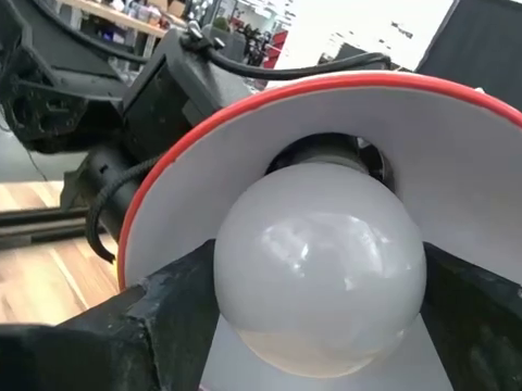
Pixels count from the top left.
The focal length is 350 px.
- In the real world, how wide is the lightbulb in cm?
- 5.5 cm.
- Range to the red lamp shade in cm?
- 10.3 cm.
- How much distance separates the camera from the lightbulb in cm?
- 8.2 cm.
